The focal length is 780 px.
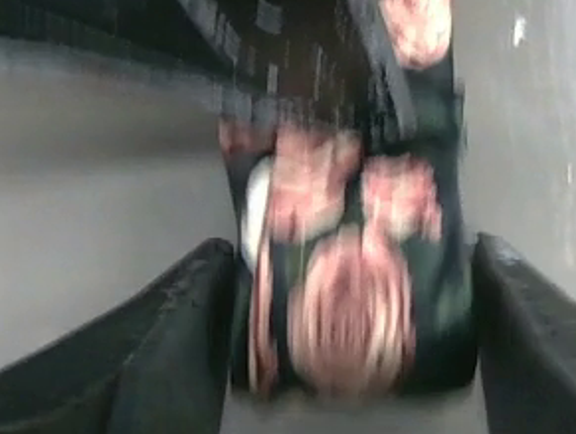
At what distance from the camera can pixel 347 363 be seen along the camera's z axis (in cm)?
12.2

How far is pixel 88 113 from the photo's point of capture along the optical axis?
16.0cm

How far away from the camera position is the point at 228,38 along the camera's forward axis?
0.384 feet

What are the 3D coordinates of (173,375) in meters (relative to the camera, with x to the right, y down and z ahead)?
(-0.014, 0.020, 0.100)

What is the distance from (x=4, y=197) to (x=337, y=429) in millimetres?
83

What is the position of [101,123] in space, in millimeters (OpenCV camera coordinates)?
(-38, -19, 160)

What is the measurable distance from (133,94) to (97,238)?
0.03 meters

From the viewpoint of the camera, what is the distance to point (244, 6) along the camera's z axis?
0.370ft

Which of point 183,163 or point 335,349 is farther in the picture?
point 183,163

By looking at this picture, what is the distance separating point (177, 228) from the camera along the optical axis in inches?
6.27

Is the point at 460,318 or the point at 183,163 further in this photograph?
the point at 183,163

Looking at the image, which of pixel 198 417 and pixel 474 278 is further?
pixel 474 278

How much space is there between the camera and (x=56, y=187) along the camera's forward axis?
16.2cm

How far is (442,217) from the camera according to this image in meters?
0.13

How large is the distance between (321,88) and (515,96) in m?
0.04

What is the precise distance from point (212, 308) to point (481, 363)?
46mm

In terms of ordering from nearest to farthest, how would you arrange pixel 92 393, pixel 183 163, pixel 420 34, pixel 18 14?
1. pixel 92 393
2. pixel 18 14
3. pixel 420 34
4. pixel 183 163

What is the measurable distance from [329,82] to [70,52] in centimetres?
4.1

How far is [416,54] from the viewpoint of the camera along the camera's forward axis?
0.13 m

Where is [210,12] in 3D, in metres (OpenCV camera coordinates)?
(-0.011, -0.030, 0.112)

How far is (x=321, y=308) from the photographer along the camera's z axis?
0.12m

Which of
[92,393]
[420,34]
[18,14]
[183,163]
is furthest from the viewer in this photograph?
[183,163]
